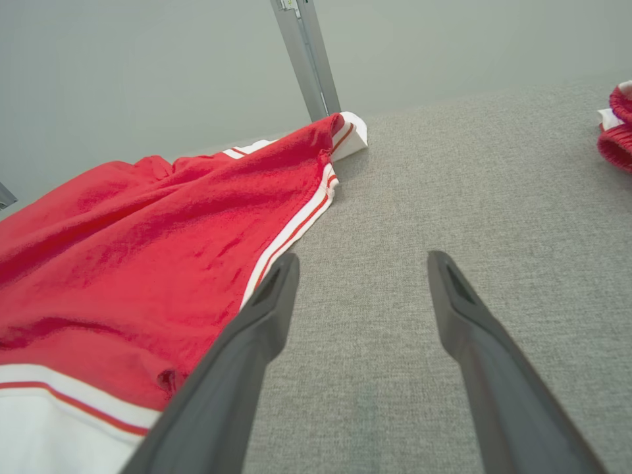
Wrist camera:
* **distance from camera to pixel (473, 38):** 58 cm
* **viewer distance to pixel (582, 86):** 30 cm
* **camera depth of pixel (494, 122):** 28 cm
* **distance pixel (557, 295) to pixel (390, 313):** 8 cm
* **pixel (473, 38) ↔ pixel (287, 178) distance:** 56 cm
